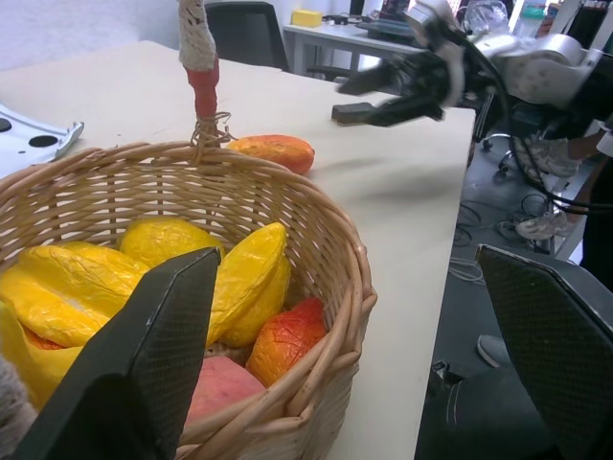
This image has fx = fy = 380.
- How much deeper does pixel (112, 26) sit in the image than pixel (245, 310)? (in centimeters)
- In this image, pixel (112, 26) is behind pixel (245, 310) by roughly 63.4 cm.
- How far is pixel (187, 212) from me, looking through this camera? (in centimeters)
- The distance from the camera to pixel (187, 212) is 26.7 cm.
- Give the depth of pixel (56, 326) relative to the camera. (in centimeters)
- Along the camera's viewing axis, pixel (56, 326) is 19.0 cm out.
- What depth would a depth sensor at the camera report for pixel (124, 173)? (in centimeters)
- The distance between the camera and pixel (124, 173) comes out to 24.0 cm.
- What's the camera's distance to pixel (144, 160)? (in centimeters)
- In camera coordinates, pixel (144, 160) has a depth of 24.6 cm.
